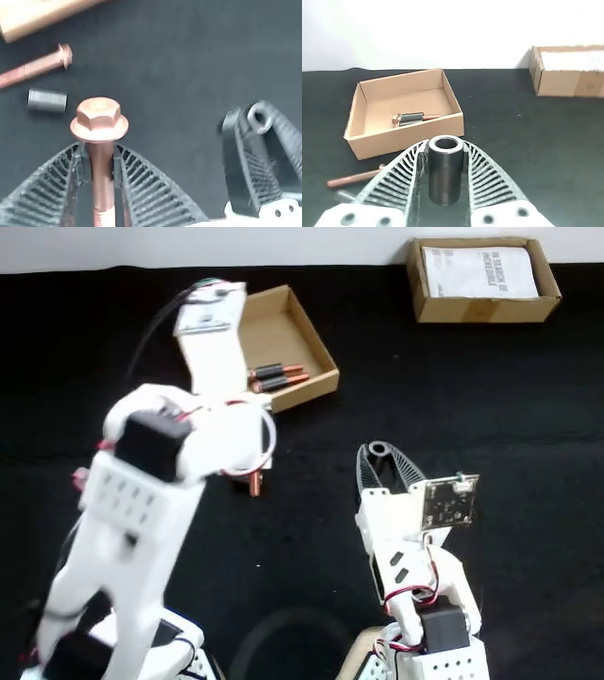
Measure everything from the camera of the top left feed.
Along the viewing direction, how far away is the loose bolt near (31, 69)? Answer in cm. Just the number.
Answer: 27.5
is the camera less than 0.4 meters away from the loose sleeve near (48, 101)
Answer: yes
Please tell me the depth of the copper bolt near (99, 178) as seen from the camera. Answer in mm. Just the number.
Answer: 129
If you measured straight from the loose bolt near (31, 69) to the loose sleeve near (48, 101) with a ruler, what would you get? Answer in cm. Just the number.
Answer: 3.5
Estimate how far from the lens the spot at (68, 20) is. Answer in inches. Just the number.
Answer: 11.5
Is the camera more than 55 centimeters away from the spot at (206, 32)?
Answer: no
